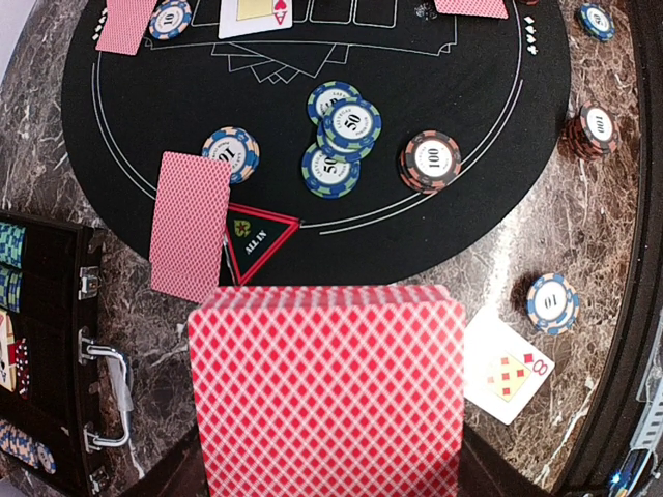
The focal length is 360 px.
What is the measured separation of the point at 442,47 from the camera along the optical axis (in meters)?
0.235

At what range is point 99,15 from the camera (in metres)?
0.265

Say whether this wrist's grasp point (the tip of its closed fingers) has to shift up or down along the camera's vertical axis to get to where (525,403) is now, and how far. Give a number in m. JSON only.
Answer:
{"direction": "down", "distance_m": 0.069}

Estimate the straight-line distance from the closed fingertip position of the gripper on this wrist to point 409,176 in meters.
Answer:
0.183

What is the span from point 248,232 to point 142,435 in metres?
0.217

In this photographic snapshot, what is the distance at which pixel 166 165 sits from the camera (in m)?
0.244

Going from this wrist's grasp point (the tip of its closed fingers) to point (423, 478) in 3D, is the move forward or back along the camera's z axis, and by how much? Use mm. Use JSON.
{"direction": "back", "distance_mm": 21}

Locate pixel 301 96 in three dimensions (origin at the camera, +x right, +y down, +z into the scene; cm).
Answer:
(-1.5, -11.3, 24.6)

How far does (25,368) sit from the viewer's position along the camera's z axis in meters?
0.261

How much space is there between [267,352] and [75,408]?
11.34 inches

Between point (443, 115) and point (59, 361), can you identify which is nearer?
point (443, 115)

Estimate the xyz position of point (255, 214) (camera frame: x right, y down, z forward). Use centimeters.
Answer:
(-4.7, -2.5, 24.7)

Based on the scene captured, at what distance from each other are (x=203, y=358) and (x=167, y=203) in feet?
0.665

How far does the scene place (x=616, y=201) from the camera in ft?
0.735

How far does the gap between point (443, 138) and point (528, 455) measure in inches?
10.65

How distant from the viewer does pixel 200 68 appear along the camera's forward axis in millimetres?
254

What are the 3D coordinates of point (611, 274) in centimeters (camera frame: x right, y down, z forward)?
(23.9, 2.1, 22.6)

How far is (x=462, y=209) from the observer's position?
0.237 meters

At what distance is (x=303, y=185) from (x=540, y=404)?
257 millimetres

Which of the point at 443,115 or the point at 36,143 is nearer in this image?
the point at 443,115

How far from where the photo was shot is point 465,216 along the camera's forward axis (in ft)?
0.776

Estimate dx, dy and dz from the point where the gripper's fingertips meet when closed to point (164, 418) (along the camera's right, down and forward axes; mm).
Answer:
(-140, 93, 173)

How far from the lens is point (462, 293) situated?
0.240 m

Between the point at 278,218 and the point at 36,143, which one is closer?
the point at 278,218

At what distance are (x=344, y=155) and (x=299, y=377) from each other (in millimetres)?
184
